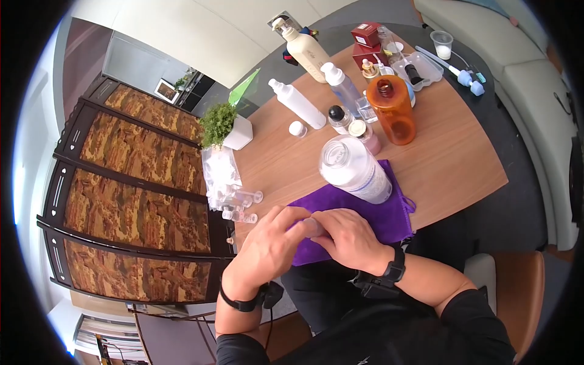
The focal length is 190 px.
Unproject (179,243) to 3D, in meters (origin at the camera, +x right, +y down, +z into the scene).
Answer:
(-0.828, 0.439, 1.041)

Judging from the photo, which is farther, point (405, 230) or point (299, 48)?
point (299, 48)

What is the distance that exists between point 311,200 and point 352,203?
10.5 cm

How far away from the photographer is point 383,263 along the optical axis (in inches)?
10.53

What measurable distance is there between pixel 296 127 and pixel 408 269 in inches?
16.62

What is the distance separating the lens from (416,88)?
0.31m

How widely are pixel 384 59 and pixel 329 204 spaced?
395 mm

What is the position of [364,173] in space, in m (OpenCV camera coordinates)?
(0.076, -0.007, 0.211)

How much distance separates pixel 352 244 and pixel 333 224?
47mm

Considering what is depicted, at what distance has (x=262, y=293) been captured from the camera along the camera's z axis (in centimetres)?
26.9

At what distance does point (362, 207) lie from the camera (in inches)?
13.85

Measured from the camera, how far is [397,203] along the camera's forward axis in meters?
0.31

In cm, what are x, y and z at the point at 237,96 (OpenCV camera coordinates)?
(-83.0, -111.2, 220.4)

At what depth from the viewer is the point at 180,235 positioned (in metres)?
1.08

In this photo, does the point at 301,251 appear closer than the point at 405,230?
No

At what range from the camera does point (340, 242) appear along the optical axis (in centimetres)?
29.1

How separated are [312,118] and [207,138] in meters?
0.35

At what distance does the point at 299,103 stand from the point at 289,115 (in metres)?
0.17

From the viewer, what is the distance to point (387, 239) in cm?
30.8

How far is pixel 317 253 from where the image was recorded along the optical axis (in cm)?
39.1
